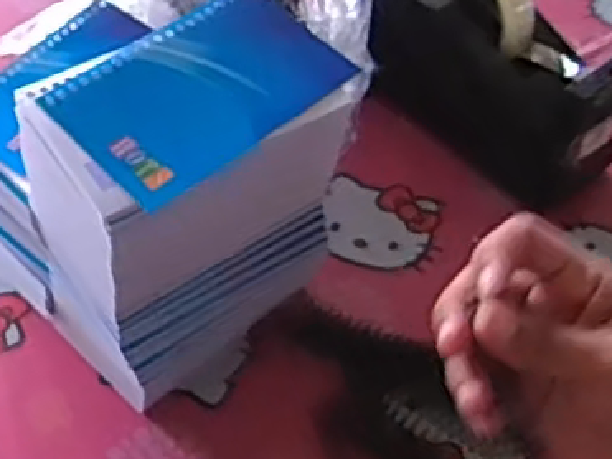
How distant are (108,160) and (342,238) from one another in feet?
0.774

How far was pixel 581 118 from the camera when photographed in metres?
0.609

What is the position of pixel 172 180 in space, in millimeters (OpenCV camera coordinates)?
(-58, -21, 412)

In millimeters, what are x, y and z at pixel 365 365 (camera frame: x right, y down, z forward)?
(32, 78, 556)

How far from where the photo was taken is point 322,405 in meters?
0.539

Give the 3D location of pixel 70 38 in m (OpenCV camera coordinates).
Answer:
(-0.138, -0.110, 0.559)

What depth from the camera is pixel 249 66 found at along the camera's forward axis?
453mm

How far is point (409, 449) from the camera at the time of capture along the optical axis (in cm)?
52.4

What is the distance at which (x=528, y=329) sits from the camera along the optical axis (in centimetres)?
36.4

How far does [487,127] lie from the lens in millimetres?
650

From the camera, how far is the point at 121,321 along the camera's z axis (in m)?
0.464

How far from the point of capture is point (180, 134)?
42.8cm

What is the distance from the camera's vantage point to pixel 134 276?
1.447 ft

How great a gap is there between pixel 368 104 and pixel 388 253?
0.393 feet
